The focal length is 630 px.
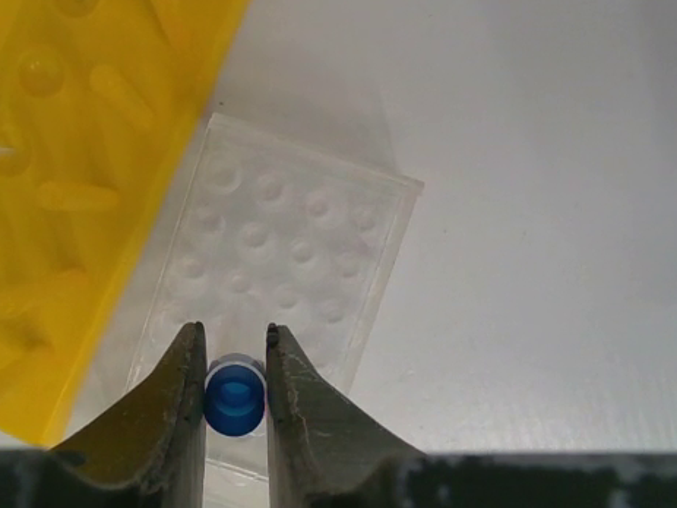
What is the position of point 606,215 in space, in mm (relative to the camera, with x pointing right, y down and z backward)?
(103, -15, -263)

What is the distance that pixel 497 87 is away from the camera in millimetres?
254

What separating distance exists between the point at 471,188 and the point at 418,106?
38 mm

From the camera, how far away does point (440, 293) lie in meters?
0.256

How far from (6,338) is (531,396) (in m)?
0.207

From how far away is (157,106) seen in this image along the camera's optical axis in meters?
0.227

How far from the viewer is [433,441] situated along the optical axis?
0.259 metres

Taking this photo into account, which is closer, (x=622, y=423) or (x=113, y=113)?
(x=113, y=113)

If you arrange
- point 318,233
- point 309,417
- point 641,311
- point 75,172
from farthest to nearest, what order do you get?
point 641,311 > point 318,233 > point 75,172 > point 309,417

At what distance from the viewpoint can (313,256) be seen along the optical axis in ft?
0.809

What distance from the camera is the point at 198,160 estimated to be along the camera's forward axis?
239 mm

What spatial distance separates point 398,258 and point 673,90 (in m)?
0.123

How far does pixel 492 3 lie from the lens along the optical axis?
0.826ft

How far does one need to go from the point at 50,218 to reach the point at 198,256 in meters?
0.057

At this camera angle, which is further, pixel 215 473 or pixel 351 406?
pixel 215 473

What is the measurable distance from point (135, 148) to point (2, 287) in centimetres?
7.3

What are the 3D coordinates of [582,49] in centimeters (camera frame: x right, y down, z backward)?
(9.2, -7.8, -25.8)

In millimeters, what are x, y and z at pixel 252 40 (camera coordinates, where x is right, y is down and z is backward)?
(-34, -82, -241)

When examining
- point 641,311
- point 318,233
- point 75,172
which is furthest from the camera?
point 641,311

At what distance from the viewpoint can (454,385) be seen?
0.259m

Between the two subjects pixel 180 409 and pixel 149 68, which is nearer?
pixel 180 409

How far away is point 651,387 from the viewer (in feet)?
0.884

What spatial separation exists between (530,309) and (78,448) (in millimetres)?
215
